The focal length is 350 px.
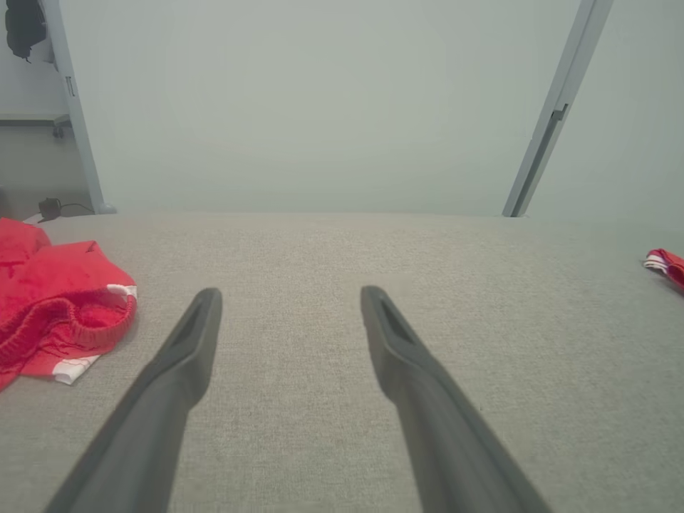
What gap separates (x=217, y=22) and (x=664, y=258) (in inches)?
30.58

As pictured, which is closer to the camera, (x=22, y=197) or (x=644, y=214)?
(x=644, y=214)

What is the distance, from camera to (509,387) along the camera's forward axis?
0.28 meters

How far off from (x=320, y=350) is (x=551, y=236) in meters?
0.41

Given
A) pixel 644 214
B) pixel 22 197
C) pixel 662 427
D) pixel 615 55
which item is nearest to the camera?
pixel 662 427

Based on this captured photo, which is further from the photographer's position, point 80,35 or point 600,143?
point 600,143

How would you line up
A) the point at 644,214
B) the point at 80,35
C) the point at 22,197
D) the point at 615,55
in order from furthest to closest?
the point at 22,197, the point at 644,214, the point at 615,55, the point at 80,35

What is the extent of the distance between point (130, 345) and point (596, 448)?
34.5cm

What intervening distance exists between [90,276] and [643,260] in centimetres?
65.0

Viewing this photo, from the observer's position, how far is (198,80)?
0.67 metres

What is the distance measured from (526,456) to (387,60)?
711mm

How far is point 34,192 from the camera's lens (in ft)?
4.77

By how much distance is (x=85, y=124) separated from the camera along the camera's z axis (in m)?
0.67

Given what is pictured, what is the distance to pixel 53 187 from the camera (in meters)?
1.52

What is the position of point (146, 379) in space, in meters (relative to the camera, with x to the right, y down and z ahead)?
(-0.040, 0.026, 0.067)

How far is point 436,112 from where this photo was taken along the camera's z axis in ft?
2.60

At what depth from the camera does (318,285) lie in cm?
35.0

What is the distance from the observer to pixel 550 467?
231 mm

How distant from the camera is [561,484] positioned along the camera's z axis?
22.3 centimetres

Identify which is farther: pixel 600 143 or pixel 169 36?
pixel 600 143

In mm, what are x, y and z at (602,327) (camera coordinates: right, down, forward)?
(242, 67, 348)

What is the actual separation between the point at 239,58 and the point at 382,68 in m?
0.28

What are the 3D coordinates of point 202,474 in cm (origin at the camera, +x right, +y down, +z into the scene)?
(-8.2, 12.9, 19.1)
